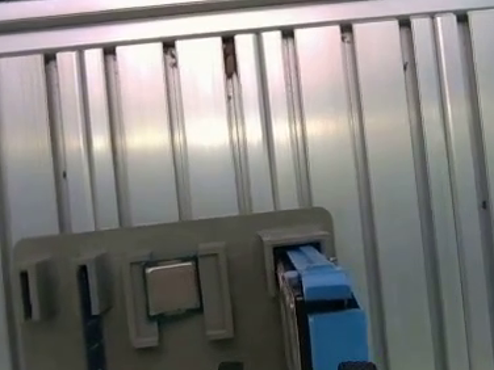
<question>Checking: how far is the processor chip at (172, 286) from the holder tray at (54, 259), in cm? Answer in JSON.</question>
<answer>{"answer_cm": 8.0}</answer>
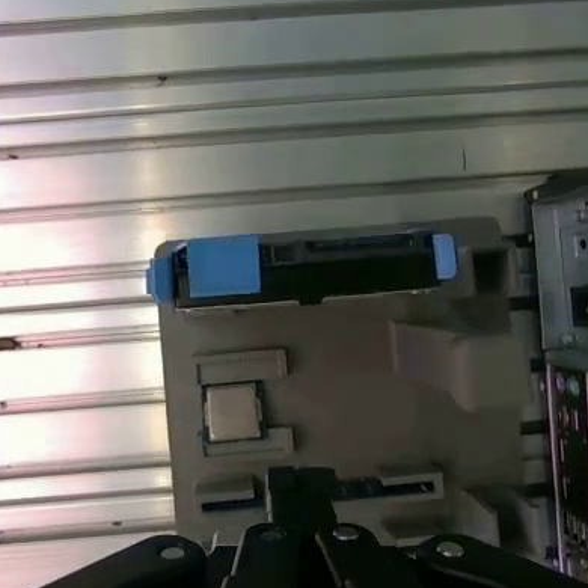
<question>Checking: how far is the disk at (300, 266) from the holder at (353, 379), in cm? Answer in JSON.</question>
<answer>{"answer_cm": 16.8}</answer>
